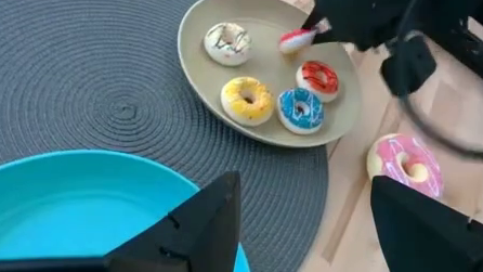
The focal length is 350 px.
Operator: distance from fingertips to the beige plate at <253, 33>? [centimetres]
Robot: 31.1 centimetres.
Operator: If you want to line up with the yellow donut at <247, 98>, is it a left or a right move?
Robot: left
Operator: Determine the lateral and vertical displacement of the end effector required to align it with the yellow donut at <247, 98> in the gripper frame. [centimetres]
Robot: 4.0 centimetres left and 2.7 centimetres down.
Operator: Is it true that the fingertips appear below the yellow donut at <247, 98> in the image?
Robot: Yes.
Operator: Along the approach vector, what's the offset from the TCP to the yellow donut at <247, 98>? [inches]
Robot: Approximately 8.4 inches.
